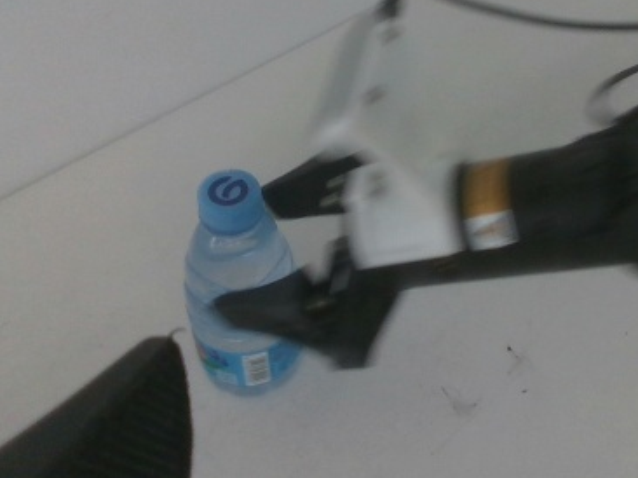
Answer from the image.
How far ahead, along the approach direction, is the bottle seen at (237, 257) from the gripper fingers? 25.7 centimetres
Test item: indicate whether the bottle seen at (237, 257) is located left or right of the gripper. Left
